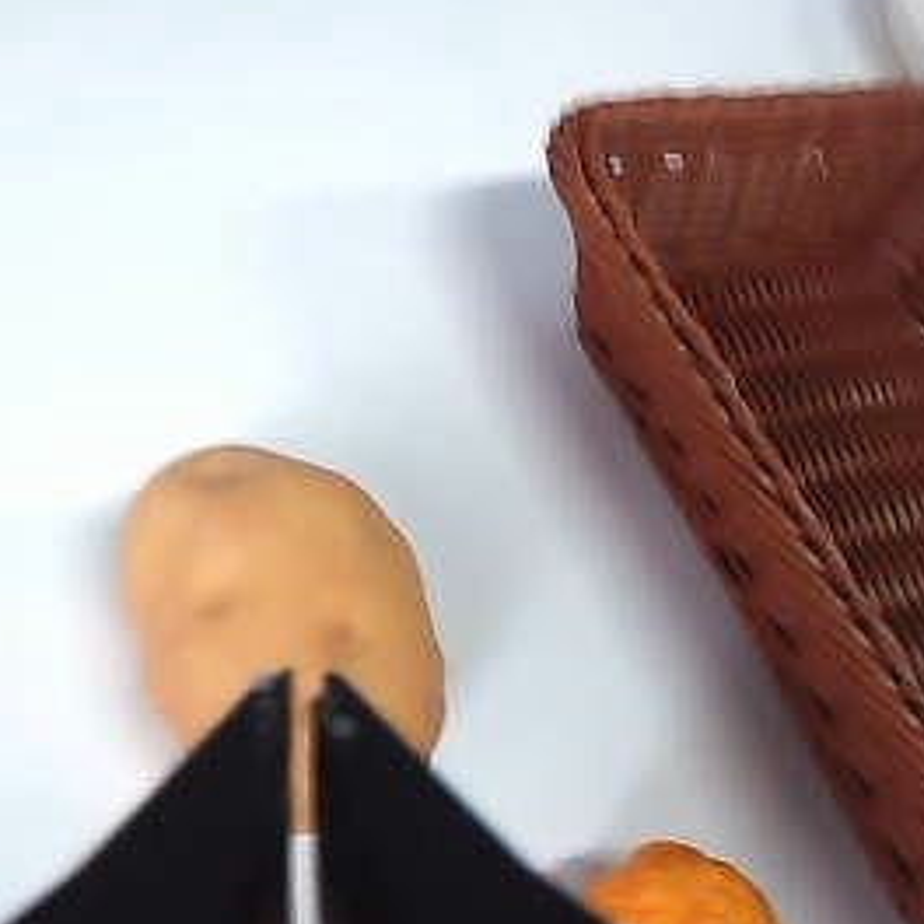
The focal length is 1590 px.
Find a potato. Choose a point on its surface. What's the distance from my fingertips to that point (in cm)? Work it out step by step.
Where the fingertips would meet: pixel (301, 729), depth ≈ 13.3 cm
Potato: pixel (264, 565), depth ≈ 33.3 cm
Forward = object depth - fingertip depth = 33.3 - 13.3 = 20.0 cm
Right of the fingertips ≈ -0.8 cm
Down from the fingertips ≈ 0.6 cm
Straight-line distance = √(forward² + right² + down²) = √(20.0² + (-0.8)² + 0.6²) = 20.0 cm
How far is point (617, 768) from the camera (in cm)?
40.7
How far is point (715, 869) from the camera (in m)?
0.34
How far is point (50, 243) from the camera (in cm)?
45.8
